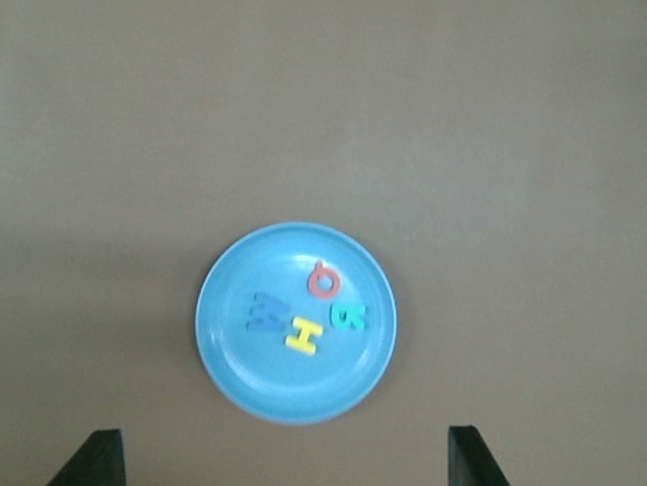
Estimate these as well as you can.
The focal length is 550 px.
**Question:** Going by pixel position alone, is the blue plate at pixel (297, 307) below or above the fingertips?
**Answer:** above

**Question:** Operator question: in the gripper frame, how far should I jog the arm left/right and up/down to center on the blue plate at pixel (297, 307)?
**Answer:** left: 12 mm, down: 59 mm

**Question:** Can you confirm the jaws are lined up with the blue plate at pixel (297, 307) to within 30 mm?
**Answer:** no

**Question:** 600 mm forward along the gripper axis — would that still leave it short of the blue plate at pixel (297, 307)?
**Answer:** no

